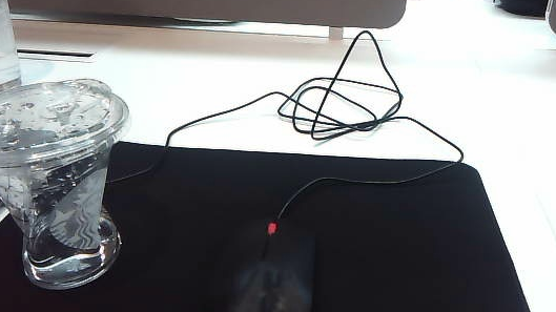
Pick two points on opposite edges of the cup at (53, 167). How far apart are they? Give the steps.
Actual size ≈ 12.4 cm
Edge pixels: (53, 83), (53, 288)
Size in pixels = 288 − 83 = 205 px
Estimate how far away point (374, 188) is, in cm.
39.0
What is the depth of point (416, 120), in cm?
50.4
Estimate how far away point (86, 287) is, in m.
0.29
